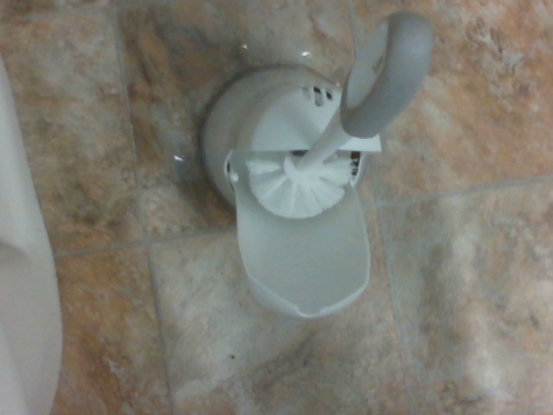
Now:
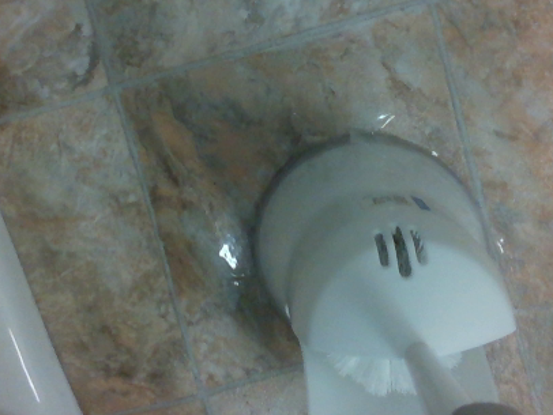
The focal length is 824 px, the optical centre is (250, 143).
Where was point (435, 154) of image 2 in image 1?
[338, 85]
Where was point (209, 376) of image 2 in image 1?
[153, 228]
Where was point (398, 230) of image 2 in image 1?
[316, 86]
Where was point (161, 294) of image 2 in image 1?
[126, 163]
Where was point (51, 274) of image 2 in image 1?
[44, 139]
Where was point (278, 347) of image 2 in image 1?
[208, 213]
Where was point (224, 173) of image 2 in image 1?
[186, 80]
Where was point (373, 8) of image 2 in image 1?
out of view
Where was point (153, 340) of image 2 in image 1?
[115, 201]
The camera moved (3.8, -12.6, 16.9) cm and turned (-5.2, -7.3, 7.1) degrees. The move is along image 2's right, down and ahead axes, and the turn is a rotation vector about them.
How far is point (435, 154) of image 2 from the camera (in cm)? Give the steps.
Same point in image 1: (338, 85)
Lens distortion: small
Without the rotation = (338, 85) rotated by (5.2, 7.3, -7.1) degrees = (435, -10)
Parallax in y = -10 - 154 = -164 px
Pixels from centre = -10 - 143 = -153 px
Depth = (focal length · move down - pixels from centre · move ahead) / parallax = (824 · (-12.6) - (-153) · 16.9) / (-164) = (-10382.4 - (-2585.7)) / (-164) = -7796.7 / (-164) = 47.5 cm
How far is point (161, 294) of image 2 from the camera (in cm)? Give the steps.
Same point in image 1: (126, 163)
Lens distortion: small
Without the rotation = (126, 163) rotated by (5.2, 7.3, -7.1) degrees = (230, 97)
Parallax in y = 97 - 294 = -197 px
Pixels from centre = 97 - 143 = -46 px
Depth = (focal length · move down - pixels from centre · move ahead) / parallax = (824 · (-12.6) - (-46) · 16.9) / (-197) = (-10382.4 - (-777.4)) / (-197) = -9605 / (-197) = 48.8 cm
